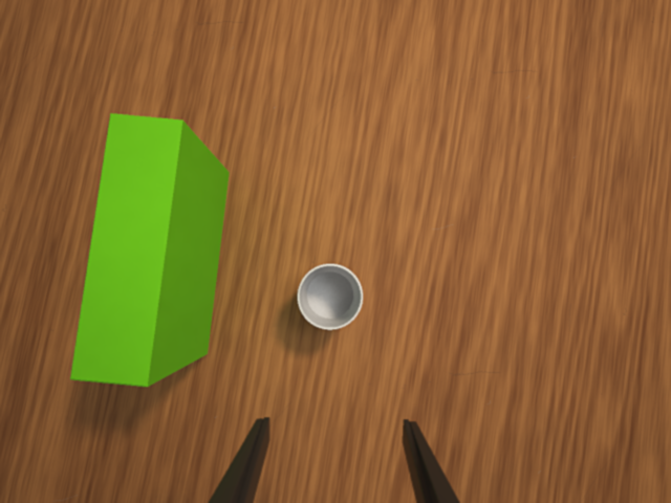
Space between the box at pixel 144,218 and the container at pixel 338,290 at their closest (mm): 66 millimeters
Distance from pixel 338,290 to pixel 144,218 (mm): 143 millimeters
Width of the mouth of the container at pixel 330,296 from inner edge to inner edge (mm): 40 millimeters
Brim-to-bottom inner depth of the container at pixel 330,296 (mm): 41 millimeters
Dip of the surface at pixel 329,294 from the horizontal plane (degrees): 0 deg
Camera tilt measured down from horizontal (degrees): 85 deg
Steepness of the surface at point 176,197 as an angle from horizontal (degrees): 88 deg
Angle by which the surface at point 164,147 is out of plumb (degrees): 90 deg
